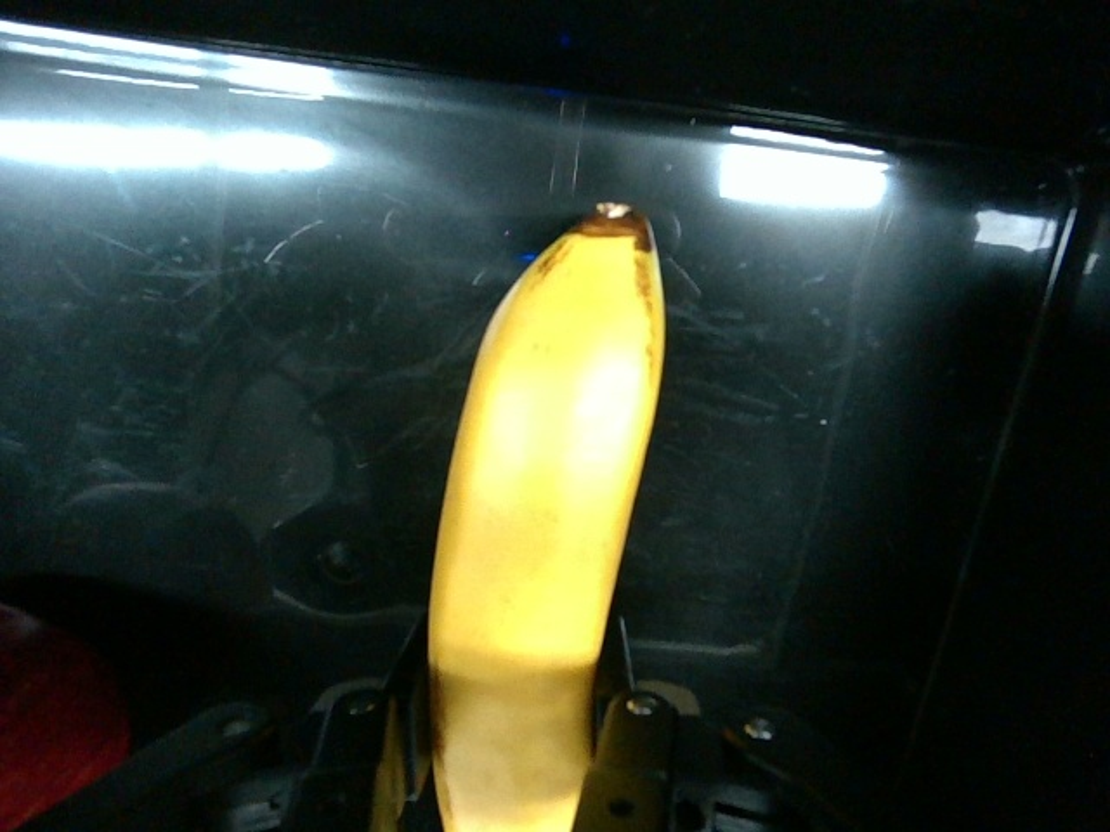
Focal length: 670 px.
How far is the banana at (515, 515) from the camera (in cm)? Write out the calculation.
Physical size ≈ 3.2 cm
Opposite edges: (444, 502), (626, 536)
Apparent size = √((626 − 444)² + (536 − 502)²) = 185 px
Depth = focal length × physical size ÷ apparent size = 670 × 3.2 ÷ 185 = 11.6 cm
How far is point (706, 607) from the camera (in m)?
0.16
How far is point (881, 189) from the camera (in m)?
0.14
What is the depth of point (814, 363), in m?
0.15
